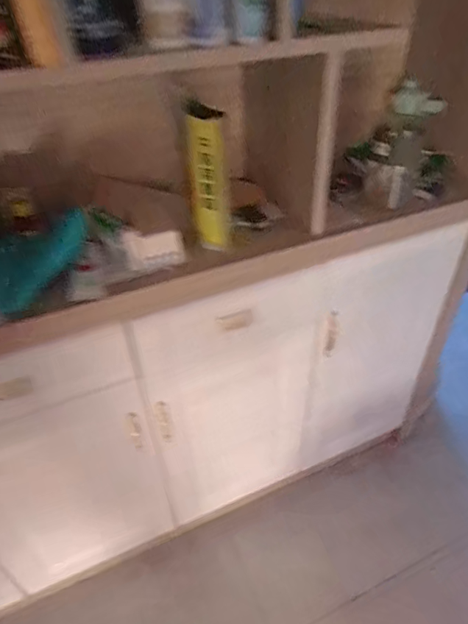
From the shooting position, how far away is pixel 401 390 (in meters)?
1.285

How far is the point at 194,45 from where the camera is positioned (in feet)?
2.034

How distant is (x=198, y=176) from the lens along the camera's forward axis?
2.414 ft

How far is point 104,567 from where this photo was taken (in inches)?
47.25

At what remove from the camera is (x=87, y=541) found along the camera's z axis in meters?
1.052

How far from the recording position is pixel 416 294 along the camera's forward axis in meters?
1.073

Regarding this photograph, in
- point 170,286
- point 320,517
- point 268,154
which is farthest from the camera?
point 320,517

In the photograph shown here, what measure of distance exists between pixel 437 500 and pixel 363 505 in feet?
0.784

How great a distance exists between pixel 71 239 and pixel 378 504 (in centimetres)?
122.5

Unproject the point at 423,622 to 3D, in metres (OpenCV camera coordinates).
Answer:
(0.476, 0.780, 1.092)

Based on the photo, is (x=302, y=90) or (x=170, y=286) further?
(x=302, y=90)

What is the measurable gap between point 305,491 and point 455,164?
105.4 cm

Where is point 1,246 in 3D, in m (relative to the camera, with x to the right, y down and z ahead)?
(-0.357, -0.101, 0.668)

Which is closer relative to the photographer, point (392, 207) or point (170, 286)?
point (170, 286)

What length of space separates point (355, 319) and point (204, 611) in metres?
0.853

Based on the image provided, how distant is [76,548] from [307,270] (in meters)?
0.862

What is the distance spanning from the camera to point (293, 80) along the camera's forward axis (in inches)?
34.58

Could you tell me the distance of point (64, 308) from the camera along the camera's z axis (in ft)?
2.174

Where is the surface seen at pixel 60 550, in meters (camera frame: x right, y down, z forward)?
(-0.408, 0.563, 1.023)

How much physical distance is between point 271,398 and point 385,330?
0.333 meters

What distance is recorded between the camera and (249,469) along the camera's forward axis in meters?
1.160

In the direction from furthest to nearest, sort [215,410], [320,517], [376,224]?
[320,517] > [215,410] > [376,224]

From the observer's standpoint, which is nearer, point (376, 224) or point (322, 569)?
point (376, 224)
